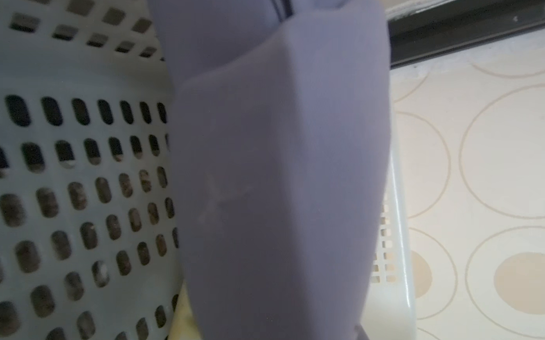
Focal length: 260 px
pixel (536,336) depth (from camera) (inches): 8.4
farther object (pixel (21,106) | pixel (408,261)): pixel (408,261)
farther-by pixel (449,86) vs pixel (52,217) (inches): 4.5
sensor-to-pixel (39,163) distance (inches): 4.2
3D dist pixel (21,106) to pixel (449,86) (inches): 11.0
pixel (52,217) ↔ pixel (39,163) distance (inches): 0.8
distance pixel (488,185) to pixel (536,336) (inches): 5.7
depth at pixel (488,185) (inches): 8.6
